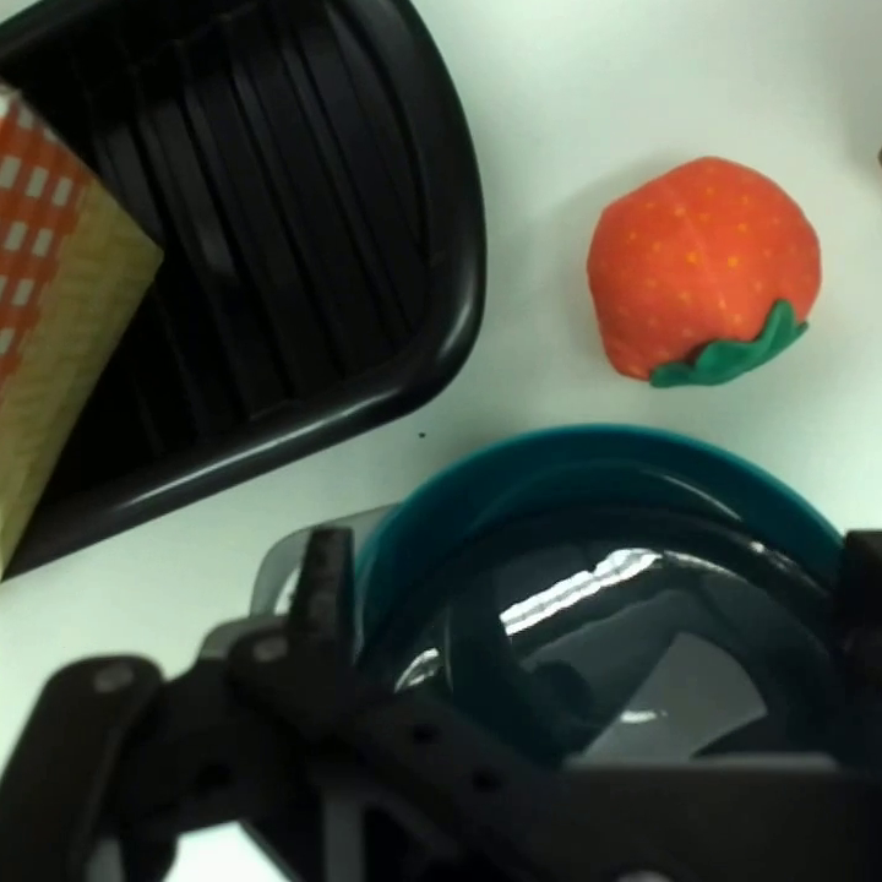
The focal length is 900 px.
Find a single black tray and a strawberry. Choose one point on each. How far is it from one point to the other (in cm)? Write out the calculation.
Single black tray: at (267, 207), depth ≈ 27.4 cm
Strawberry: at (702, 276), depth ≈ 20.4 cm
Difference in the image plane ≈ 11.6 cm
Depth difference = 27.4 − 20.4 = 7.0 cm
Straight-line distance = √(difference in the image plane² + depth difference²) = √(11.6² + 7.0²) = 13.5 cm
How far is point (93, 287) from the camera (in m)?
0.212
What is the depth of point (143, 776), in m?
0.102
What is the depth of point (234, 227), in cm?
27.7
